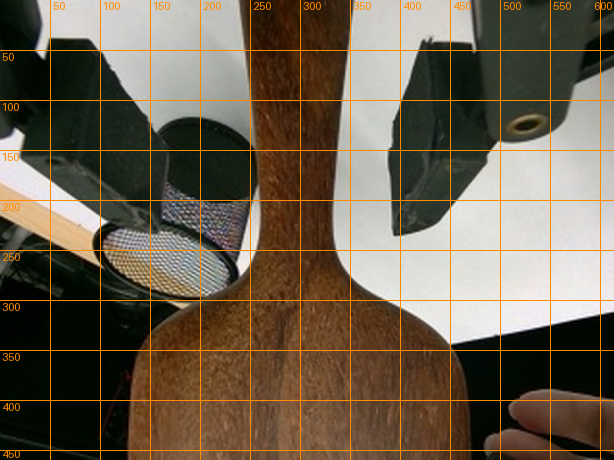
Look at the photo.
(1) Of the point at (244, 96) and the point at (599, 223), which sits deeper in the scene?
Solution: The point at (599, 223)
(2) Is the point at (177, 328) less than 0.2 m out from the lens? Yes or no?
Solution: Yes
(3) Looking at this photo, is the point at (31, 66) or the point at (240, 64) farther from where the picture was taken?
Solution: The point at (240, 64)
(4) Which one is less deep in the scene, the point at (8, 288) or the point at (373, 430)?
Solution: The point at (373, 430)
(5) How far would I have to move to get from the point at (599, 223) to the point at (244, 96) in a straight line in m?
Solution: Approx. 0.286 m
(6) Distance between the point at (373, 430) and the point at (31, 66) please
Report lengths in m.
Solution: Approx. 0.097 m
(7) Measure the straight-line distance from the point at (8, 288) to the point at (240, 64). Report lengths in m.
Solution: Approx. 1.877 m
